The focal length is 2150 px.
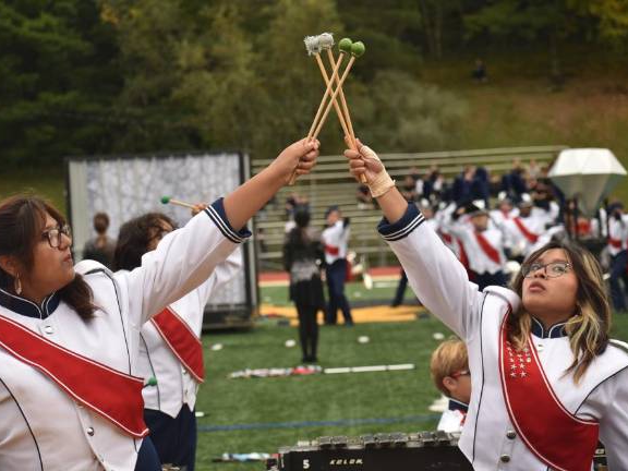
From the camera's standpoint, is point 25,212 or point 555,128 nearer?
point 25,212

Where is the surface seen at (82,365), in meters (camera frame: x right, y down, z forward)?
(-0.61, 0.34, 5.65)

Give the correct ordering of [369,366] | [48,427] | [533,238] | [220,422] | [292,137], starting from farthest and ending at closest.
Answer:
[292,137], [533,238], [369,366], [220,422], [48,427]

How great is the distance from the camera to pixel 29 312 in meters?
5.76

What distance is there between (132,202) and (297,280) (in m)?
5.24

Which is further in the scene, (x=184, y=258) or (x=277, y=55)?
(x=277, y=55)

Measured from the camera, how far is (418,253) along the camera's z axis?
19.1ft

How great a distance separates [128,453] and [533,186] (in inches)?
1327

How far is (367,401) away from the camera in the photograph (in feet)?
58.7

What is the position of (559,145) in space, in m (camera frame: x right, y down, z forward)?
(8.47, -3.10, 74.12)

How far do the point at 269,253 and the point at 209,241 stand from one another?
179 ft

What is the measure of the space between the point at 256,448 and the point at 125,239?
5.43 metres

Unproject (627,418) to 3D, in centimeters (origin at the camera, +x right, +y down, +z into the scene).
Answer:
(91, 53, 622)

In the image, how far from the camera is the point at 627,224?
30.9 m

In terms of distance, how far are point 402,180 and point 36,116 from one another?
1576cm

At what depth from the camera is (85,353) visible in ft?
18.7

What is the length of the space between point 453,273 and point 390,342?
757 inches

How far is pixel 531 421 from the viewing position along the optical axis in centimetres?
606

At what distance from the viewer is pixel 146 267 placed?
19.6 ft

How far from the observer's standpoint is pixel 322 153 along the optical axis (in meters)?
76.3

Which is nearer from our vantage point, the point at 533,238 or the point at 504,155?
the point at 533,238

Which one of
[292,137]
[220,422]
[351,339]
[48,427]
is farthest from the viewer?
[292,137]

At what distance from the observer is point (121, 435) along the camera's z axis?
5.77 m
